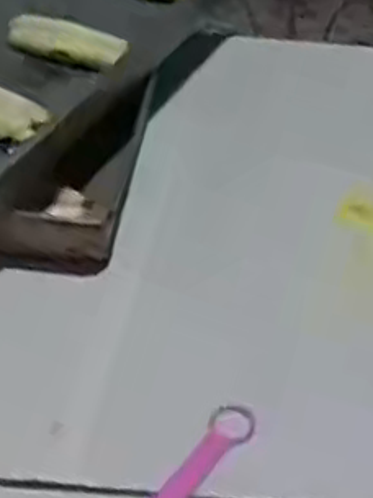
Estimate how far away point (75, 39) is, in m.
0.773
